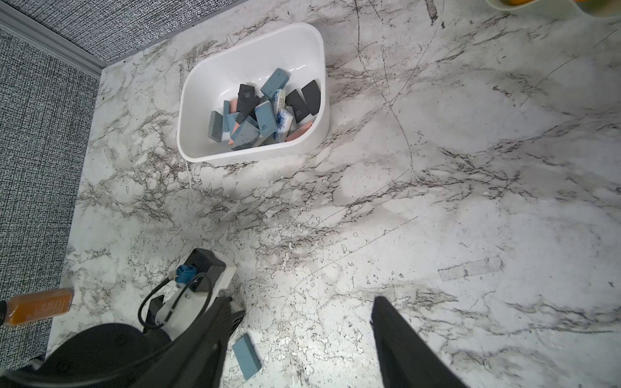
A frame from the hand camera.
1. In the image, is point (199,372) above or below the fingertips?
below
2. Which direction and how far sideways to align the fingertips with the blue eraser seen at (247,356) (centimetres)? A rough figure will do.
left by 8cm
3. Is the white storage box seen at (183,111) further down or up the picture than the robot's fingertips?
up
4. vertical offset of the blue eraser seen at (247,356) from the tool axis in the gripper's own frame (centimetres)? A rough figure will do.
down by 24cm
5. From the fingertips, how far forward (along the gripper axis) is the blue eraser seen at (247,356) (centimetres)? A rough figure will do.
around 11cm
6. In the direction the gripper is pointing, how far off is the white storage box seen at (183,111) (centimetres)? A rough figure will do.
around 31cm
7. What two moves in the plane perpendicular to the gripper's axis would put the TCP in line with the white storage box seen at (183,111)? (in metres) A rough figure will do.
left by 0.20m and up by 0.03m
